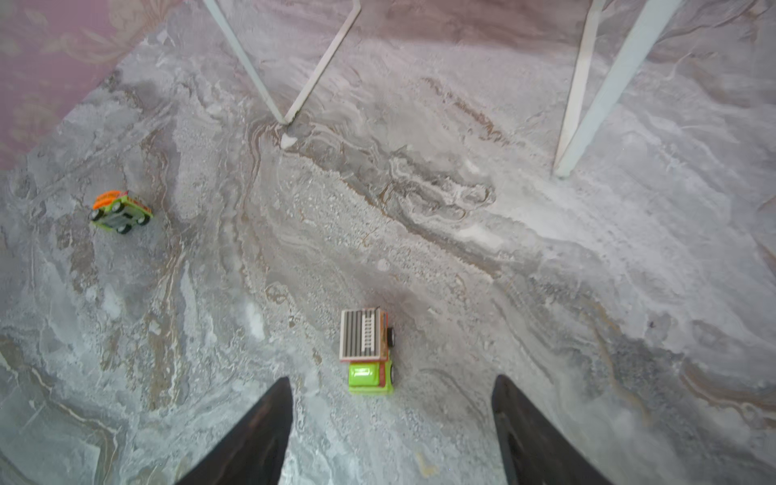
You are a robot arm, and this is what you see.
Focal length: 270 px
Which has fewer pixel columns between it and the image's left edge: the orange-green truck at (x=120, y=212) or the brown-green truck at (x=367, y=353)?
the orange-green truck
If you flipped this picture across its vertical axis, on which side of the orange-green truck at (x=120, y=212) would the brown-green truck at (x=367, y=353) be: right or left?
left
